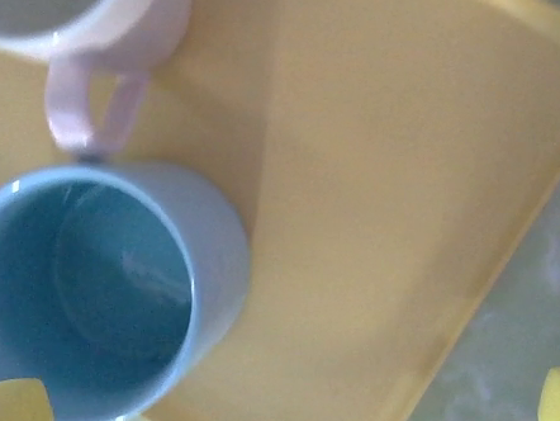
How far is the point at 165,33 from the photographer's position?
8.38 inches

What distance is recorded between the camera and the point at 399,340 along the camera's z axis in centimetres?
24.4

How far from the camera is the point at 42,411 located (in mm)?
93

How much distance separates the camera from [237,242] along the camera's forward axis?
0.749 feet

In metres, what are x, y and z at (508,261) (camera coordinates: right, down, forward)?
(0.113, 0.025, 0.241)

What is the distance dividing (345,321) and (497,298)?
7.6cm

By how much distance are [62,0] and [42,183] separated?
0.360 feet

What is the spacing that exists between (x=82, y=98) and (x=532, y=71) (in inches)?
7.92

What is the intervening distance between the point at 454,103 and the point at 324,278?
106mm

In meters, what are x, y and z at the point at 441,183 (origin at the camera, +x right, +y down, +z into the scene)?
(0.079, -0.013, 0.239)

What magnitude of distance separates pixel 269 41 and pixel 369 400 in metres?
0.184

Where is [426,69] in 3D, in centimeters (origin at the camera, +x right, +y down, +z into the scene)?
(7.1, -6.8, 23.6)

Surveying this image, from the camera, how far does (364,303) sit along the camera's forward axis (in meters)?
0.245

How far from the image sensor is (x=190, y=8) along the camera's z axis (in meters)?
0.239

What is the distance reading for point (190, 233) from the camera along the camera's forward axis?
0.558 feet

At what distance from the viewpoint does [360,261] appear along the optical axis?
24.4cm

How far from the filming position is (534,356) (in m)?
0.243

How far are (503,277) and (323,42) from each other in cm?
14.5
